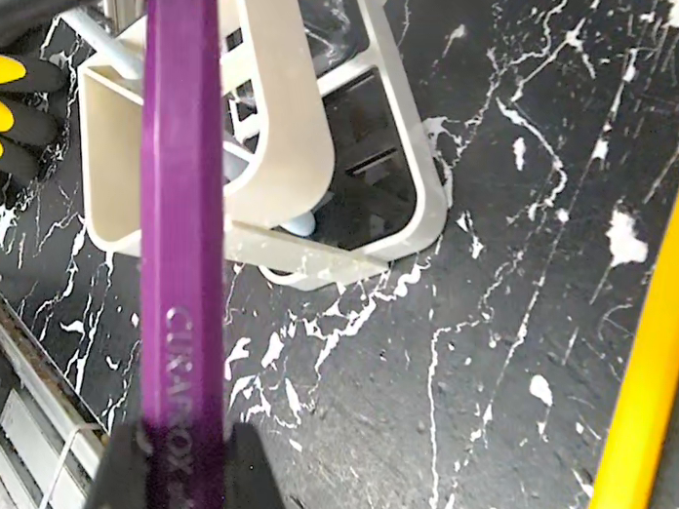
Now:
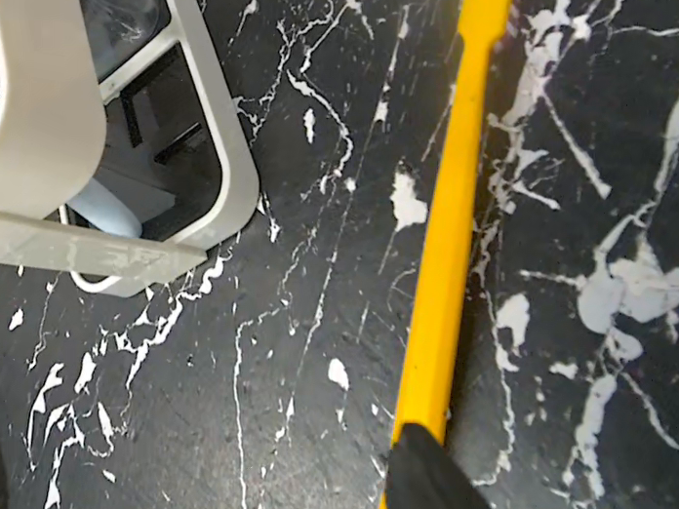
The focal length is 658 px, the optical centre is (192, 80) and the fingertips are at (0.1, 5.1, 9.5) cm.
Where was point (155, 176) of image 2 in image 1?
[343, 186]
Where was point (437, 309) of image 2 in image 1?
[661, 355]
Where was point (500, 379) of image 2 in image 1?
out of view
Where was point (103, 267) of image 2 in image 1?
[293, 265]
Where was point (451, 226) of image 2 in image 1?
out of view
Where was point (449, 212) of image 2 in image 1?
out of view
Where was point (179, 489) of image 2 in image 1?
[368, 468]
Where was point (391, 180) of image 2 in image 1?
[608, 217]
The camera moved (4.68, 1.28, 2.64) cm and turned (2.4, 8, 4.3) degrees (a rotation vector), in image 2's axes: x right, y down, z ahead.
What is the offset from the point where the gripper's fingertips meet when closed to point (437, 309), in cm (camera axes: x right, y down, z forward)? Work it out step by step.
In image 1: (661, 355)
Lens distortion: small
Corrected for the turn = (661, 355) rotated by (-2.4, -8, -4.3) degrees = (559, 332)
Disparity in x = 559 - 437 = 122 px
Pixels from centre = 559 - 192 = 367 px
Depth = (focal length · move right - pixels from centre · move ahead) / disparity = (658 · 4.68 - 367 · 2.64) / 122 = (3079.44 - 968.88) / 122 = 2110.56 / 122 = 17.3 cm
Right of the camera ≈ 6.5 cm
Down from the camera ≈ 5.6 cm
Offset = (right, down, depth) - fingertips = (6.5, 5.6, 17.3) - (0.1, 5.1, 9.5) = (6.4, 0.5, 7.8) cm
Between the fingers? no
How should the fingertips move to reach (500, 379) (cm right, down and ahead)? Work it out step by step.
In image 1: out of view, so can't triangulate
Estimated depth ≈ 17.3 cm
Right of the camera ≈ 8.1 cm
Down from the camera ≈ 7.4 cm
Offset = (right, down, depth) - fingertips = (8.1, 7.4, 17.3) - (0.1, 5.1, 9.5) = (8.0, 2.3, 7.8) cm
Between the fingers? no
